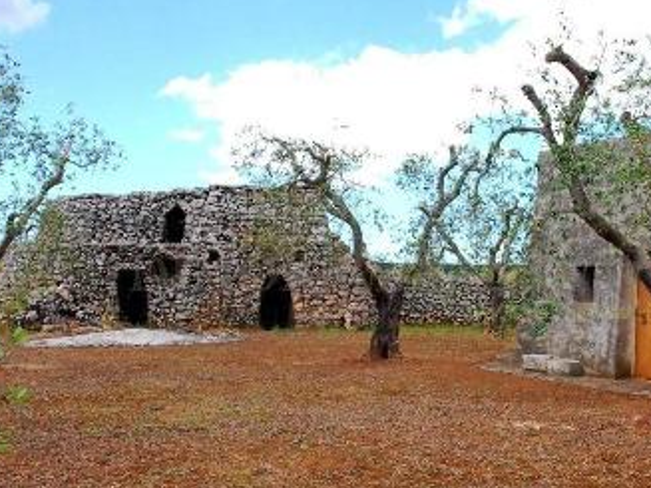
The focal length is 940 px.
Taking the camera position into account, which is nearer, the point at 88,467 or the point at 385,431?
the point at 88,467

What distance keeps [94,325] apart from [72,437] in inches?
971

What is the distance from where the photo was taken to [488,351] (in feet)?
91.2

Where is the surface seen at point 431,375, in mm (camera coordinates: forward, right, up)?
(20349, 2312, -2881)

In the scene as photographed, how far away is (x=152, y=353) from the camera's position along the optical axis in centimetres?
2650

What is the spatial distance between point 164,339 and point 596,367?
15.9 m

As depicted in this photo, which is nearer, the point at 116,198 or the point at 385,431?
the point at 385,431

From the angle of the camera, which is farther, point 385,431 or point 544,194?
point 544,194

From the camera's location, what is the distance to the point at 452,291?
132 ft

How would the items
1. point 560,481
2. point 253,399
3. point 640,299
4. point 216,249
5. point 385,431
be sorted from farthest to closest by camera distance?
point 216,249 → point 640,299 → point 253,399 → point 385,431 → point 560,481

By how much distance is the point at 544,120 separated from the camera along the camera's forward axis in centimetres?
1472

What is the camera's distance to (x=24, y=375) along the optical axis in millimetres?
20312

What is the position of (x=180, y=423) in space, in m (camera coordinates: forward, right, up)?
(13.75, -2.08, -2.59)

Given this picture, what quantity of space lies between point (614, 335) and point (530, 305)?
2422mm

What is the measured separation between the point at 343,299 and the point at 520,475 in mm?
27520

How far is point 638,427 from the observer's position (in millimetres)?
13102

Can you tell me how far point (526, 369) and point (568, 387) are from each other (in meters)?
2.71

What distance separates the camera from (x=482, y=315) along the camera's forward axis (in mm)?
40031

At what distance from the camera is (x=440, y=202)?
939 inches

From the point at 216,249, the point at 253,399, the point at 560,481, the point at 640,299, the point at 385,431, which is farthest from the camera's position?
the point at 216,249

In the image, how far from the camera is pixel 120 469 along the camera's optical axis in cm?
1074

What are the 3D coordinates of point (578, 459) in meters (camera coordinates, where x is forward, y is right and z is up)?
(10.97, 3.04, -2.59)

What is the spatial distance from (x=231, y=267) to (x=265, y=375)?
56.3 ft
